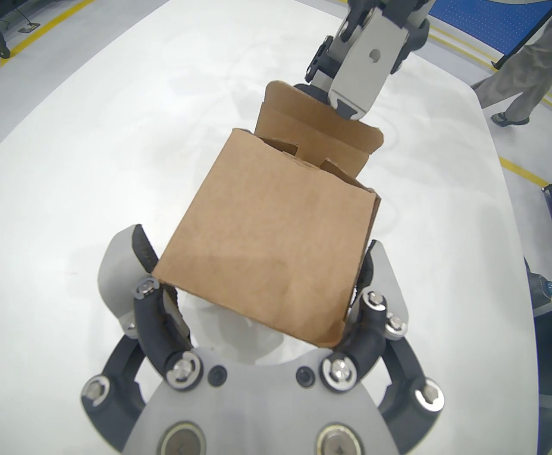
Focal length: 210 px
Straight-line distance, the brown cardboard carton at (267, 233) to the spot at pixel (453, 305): 0.22 m.
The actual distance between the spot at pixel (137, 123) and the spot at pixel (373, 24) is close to 0.21 m.
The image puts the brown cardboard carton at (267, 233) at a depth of 0.09 m.
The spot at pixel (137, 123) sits 0.20 m from the camera.
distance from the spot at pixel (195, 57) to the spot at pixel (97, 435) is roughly 0.38 m
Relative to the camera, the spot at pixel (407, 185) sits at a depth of 0.24 m.
